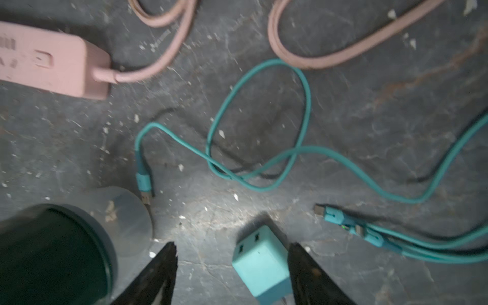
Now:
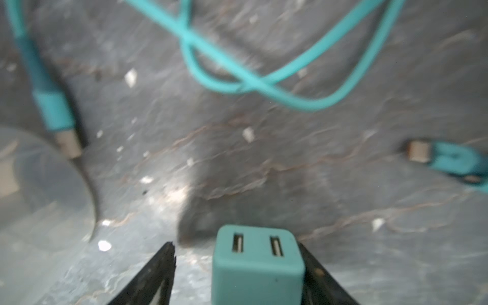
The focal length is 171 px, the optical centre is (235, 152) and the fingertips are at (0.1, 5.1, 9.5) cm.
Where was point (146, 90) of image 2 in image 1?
[187, 173]
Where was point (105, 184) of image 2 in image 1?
[159, 218]
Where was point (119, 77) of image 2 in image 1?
[175, 166]
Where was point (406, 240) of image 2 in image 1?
[325, 261]
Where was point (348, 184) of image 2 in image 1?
[288, 226]
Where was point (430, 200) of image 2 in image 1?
[333, 237]
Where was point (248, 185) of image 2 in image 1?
[236, 223]
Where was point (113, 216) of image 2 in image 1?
[161, 236]
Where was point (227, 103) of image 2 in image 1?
[226, 182]
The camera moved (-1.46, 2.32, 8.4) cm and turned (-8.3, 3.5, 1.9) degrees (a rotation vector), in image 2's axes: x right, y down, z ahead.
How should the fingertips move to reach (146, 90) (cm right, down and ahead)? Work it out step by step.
Match in image 1: (187, 173)
Lens distortion: small, but non-square pixels can throw off triangulation
Estimated depth ≈ 7.9 cm
Right of the camera ≈ -4.1 cm
Down from the camera ≈ -2.7 cm
From the fingertips = (right, down, depth) − fingertips = (-4.1, -2.7, 7.9) − (0.1, 5.1, 9.5) = (-4.2, -7.8, -1.6) cm
Would closing now pinch that exact spot? no
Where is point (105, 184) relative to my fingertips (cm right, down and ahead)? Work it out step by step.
Match in image 1: (159, 218)
Lens distortion: small
Corrected for the turn = (159, 218) rotated by (8.3, -3.5, -1.9) degrees = (152, 195)
Shift in x = 152 − 105 = 47 px
Pixels from centre = 152 − 235 = -83 px
Depth = (focal length × move right − pixels from centre × move ahead) ÷ shift = (171 × (-1.46) − (-83) × 8.4) ÷ 47 = (-249.66 − (-697.2)) ÷ 47 = 447.54 ÷ 47 = 9.5 cm
Right of the camera ≈ -7.2 cm
Down from the camera ≈ 1.6 cm
From the fingertips = (right, down, depth) − fingertips = (-7.2, 1.6, 9.5) − (0.1, 5.1, 9.5) = (-7.3, -3.5, 0.0) cm
Would closing now pinch that exact spot? no
